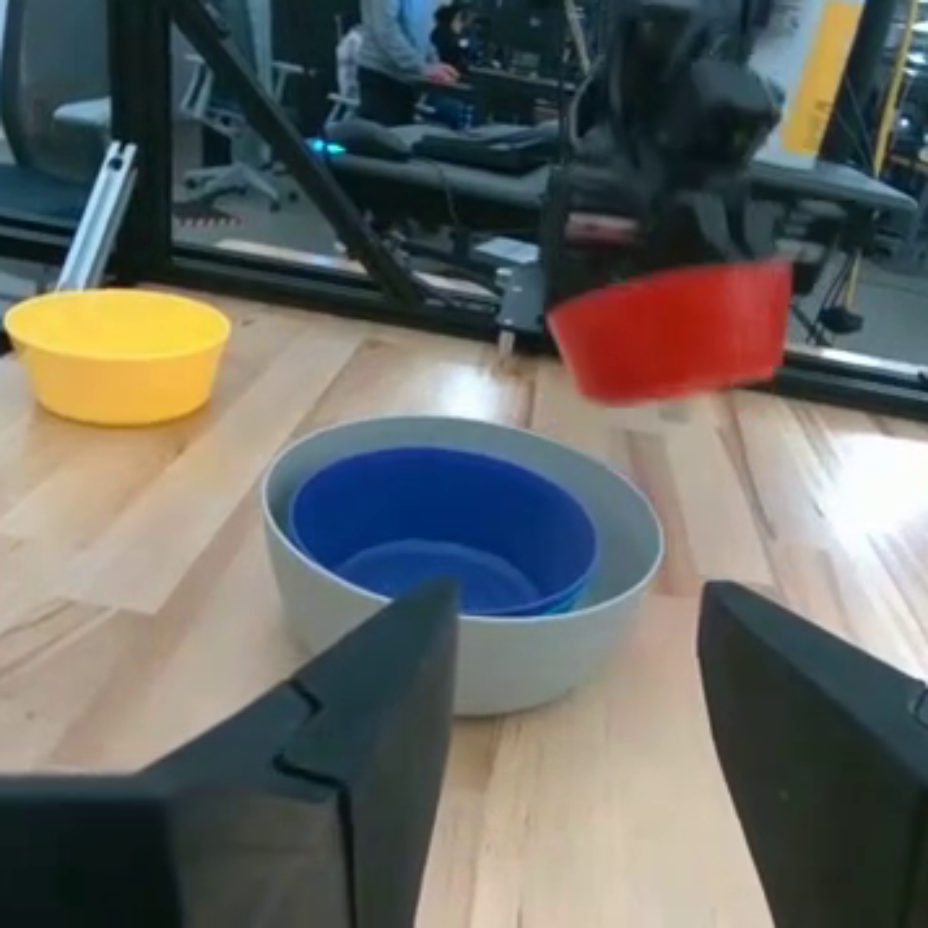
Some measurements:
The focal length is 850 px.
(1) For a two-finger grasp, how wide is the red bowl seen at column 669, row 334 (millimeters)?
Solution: About 53 mm.
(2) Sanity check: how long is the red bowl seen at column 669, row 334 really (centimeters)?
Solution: About 9.8 cm.
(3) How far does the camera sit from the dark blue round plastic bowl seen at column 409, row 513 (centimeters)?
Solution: About 38.0 cm.
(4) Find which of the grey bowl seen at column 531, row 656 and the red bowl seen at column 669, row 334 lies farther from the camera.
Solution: The red bowl.
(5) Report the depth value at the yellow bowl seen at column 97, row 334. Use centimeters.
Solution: About 51.8 cm.
